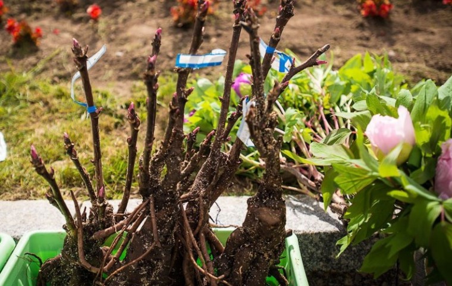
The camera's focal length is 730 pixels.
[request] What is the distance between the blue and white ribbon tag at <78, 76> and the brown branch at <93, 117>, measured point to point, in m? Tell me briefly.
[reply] That's roughly 0.08 metres.
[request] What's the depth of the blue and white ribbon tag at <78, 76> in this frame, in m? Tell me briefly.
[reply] Close to 1.12 metres.
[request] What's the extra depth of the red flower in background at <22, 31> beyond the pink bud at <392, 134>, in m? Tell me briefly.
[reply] About 1.44 metres further away.
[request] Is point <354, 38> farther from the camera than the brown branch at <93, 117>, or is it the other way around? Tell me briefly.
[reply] Looks like point <354, 38>.
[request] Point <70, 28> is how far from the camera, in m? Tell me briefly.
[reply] Maybe 2.52 metres.
